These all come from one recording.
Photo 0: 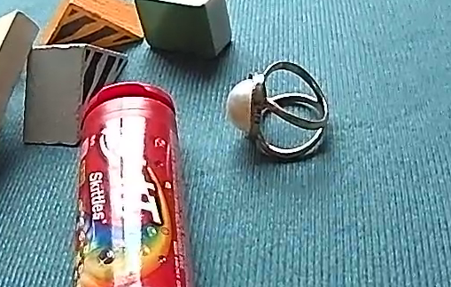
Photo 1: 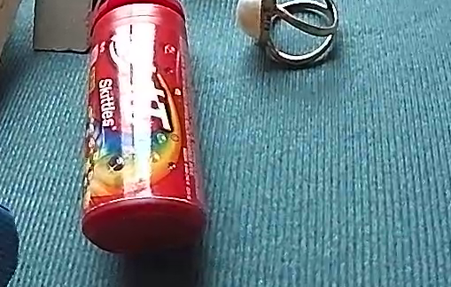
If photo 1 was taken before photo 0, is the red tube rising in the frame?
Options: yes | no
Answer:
no
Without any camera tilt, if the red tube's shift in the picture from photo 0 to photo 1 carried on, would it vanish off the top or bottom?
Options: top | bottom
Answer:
top
